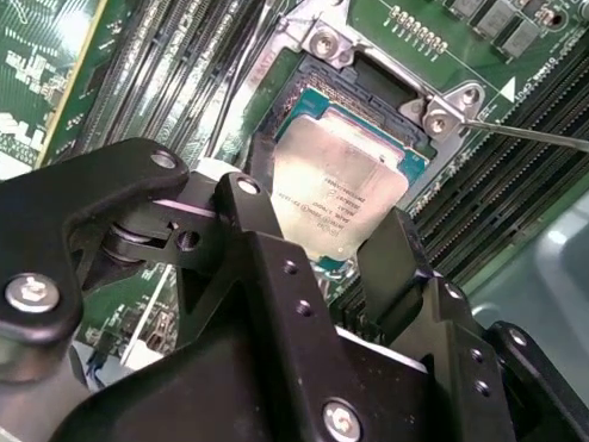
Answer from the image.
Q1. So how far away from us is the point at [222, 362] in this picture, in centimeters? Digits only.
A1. 7.2

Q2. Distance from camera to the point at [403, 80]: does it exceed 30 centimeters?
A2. No

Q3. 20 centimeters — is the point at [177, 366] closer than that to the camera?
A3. Yes

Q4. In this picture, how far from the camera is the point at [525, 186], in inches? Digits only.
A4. 6.8

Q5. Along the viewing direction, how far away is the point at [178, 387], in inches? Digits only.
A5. 2.5

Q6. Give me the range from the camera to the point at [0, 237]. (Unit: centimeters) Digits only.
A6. 6.9

